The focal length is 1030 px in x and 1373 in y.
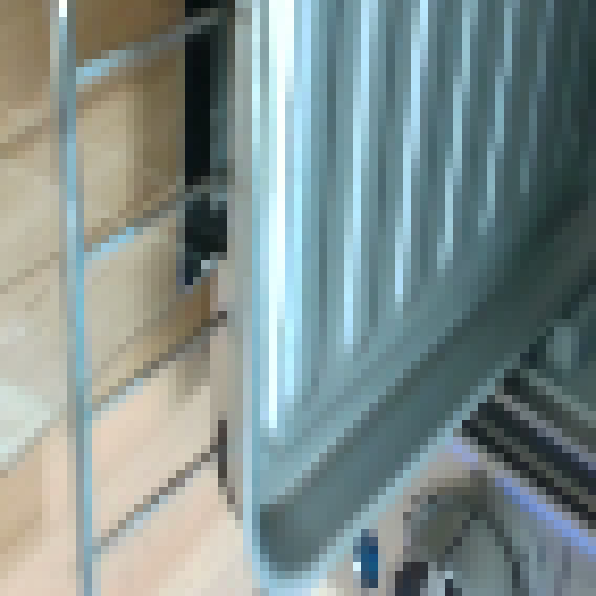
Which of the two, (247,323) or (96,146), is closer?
(247,323)

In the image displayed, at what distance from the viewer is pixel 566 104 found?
319 millimetres

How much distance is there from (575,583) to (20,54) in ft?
0.587

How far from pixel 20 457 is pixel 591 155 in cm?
19.7

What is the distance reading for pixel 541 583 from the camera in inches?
11.31

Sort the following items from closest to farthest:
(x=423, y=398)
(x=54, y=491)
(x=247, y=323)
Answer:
(x=247, y=323)
(x=423, y=398)
(x=54, y=491)

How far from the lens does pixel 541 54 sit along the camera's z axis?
0.298 metres

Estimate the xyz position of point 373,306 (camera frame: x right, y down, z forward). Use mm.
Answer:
(19, 2, 262)

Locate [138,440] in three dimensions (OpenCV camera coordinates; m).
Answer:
(-0.054, 0.036, 0.359)

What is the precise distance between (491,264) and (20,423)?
141 millimetres

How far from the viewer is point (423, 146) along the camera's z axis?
0.262 metres

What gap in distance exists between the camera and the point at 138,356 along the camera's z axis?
341 mm

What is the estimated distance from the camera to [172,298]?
0.346m

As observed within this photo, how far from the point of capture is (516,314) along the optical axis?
0.296 m

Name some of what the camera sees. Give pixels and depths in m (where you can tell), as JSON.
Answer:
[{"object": "tray", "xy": [474, 54], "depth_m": 0.269}, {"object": "wire rack", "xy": [113, 247]}]

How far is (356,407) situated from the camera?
0.260 metres

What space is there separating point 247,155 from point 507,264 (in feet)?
0.436

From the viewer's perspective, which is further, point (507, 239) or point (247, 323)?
point (507, 239)
